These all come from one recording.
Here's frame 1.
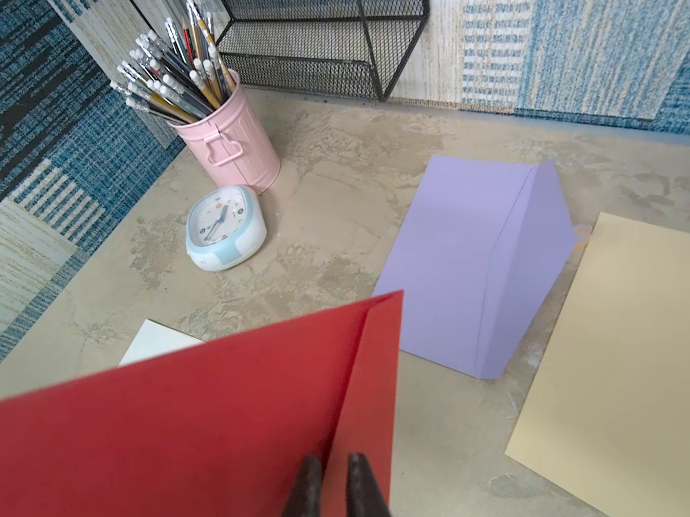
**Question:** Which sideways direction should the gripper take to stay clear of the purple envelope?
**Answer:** left

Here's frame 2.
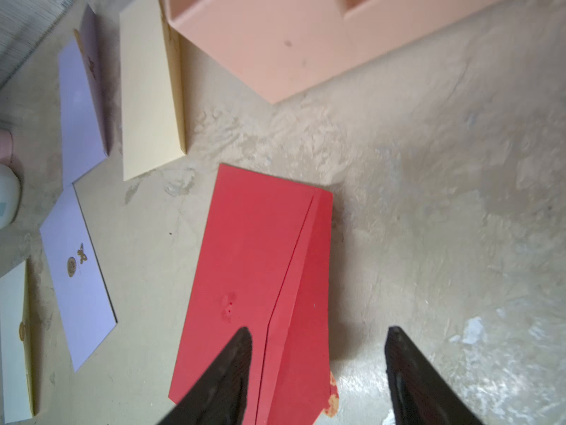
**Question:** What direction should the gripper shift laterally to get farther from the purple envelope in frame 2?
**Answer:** right

